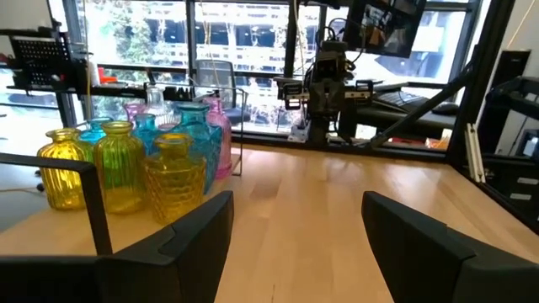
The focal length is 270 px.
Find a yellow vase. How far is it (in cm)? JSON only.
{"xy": [119, 150], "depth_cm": 32.0}
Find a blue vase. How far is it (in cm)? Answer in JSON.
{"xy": [205, 133], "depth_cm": 37.2}
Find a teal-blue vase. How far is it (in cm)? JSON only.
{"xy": [146, 131], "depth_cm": 37.9}
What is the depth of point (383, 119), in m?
0.985
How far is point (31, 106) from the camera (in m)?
3.168
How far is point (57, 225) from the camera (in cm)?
31.3
